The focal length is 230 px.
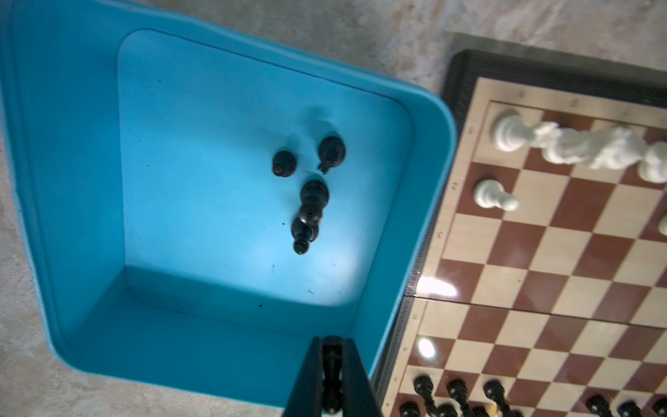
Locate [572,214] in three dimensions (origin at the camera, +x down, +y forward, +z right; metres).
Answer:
(0.000, 0.150, 0.156)

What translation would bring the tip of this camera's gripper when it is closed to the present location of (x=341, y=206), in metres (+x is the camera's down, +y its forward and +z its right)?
(-0.056, 0.069, 0.010)

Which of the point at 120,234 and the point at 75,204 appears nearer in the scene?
the point at 75,204

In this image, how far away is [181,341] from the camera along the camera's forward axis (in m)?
0.171

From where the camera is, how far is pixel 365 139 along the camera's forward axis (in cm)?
14.9

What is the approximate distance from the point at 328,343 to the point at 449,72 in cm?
15.1

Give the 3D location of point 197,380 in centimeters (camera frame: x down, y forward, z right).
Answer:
(9.9, 14.9, -8.4)

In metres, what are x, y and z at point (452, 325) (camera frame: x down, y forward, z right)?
(0.079, 0.179, 0.094)

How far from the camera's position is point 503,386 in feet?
0.653

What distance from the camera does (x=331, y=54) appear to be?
0.450 feet

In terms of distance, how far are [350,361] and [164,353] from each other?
0.490 feet

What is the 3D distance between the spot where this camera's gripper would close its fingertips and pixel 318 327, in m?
0.110

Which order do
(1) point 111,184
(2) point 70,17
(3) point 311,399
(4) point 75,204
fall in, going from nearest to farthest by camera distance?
(3) point 311,399
(2) point 70,17
(4) point 75,204
(1) point 111,184

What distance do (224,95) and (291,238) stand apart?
0.096m

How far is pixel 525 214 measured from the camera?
15.0cm

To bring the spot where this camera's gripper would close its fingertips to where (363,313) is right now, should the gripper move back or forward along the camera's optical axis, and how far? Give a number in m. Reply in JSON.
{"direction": "forward", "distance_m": 0.080}

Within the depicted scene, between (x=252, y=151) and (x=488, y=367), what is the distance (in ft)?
0.796

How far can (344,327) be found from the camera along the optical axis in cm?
19.7

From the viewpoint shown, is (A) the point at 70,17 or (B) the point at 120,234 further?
(B) the point at 120,234

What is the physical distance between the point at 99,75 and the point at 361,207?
0.167 meters

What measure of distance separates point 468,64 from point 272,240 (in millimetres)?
156

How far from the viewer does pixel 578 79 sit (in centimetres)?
12.7

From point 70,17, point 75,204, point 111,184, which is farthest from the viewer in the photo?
point 111,184

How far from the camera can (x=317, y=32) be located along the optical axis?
0.134 m

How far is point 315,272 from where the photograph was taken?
0.594 ft

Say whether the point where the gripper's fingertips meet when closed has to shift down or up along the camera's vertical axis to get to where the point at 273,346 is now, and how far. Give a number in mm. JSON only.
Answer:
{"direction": "down", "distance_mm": 46}

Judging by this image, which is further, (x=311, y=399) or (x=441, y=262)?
(x=441, y=262)
